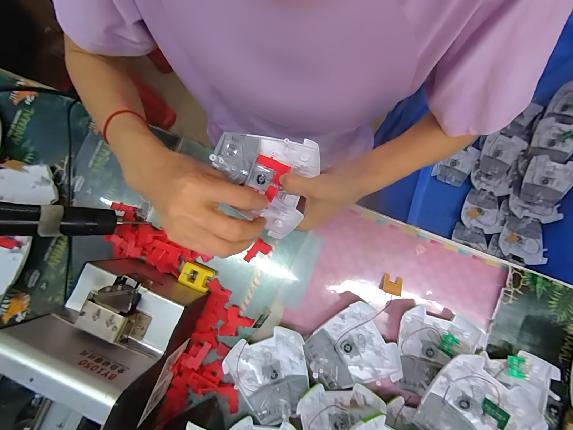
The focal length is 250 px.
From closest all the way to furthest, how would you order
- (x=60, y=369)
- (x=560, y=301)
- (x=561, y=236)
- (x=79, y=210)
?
(x=60, y=369), (x=79, y=210), (x=560, y=301), (x=561, y=236)

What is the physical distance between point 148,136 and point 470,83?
31.8 centimetres

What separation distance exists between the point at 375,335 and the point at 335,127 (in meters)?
0.296

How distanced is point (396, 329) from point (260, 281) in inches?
7.65

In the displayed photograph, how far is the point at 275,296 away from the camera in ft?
1.110

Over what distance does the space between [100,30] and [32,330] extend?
12.09 inches

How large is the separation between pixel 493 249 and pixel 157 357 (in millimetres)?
735

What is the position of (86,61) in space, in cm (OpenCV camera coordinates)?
(-22.0, -16.9, 27.0)

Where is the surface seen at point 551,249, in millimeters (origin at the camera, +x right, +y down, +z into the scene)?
(598, 78, 553)

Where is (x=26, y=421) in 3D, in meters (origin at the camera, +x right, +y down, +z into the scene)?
(-0.240, 0.191, 0.226)

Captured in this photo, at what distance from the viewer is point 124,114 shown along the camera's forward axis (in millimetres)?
244

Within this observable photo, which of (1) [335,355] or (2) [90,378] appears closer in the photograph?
(2) [90,378]

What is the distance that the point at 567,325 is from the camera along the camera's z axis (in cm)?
32.2

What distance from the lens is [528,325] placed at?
0.321 metres

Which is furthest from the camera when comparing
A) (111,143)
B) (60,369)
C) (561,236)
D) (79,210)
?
(561,236)

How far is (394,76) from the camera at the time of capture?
0.845 feet

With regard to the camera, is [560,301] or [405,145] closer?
[405,145]

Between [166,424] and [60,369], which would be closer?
[60,369]

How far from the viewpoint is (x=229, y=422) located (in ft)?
1.035

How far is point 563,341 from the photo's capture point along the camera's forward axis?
320 millimetres

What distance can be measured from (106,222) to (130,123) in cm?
13.3

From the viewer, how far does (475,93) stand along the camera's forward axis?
0.249 metres

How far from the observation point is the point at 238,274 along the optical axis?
340 mm
